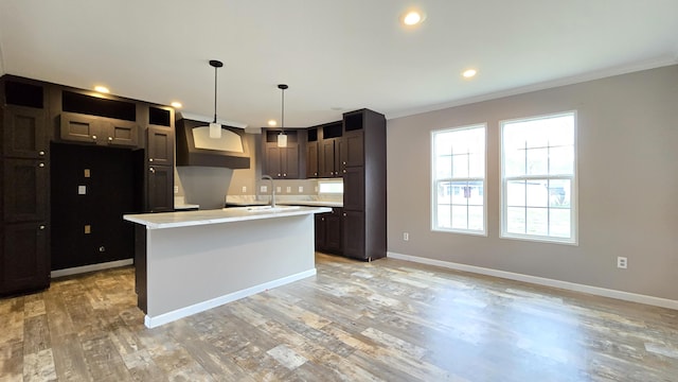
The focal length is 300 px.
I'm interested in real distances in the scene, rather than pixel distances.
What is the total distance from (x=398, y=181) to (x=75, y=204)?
4703 millimetres

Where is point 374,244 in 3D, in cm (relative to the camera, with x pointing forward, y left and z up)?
(489, -58, -87)

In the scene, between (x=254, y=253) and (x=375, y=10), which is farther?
(x=254, y=253)

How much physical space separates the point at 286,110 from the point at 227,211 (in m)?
2.08

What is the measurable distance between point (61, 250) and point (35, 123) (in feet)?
5.68

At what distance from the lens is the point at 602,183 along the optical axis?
3281mm

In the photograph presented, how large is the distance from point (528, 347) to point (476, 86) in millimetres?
2839

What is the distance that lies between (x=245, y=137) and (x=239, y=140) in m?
0.44

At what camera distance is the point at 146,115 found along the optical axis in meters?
4.27

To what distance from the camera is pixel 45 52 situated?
2729 millimetres

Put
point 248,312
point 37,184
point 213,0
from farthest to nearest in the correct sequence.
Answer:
point 37,184, point 248,312, point 213,0

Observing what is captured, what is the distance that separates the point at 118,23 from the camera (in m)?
2.25

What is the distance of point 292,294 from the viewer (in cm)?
336

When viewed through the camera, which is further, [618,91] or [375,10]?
[618,91]

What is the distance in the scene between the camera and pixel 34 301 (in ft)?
10.3

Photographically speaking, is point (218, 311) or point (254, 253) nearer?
point (218, 311)

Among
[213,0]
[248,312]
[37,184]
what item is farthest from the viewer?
[37,184]

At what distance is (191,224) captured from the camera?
2531 mm

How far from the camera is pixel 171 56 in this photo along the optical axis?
9.23 ft

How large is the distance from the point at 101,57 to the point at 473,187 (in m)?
4.56

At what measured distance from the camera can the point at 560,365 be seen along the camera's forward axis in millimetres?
2018

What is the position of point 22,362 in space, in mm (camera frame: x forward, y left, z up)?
(2051, 2154, -1165)

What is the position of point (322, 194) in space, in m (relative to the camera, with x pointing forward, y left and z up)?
(6.28, 0.34, -0.08)
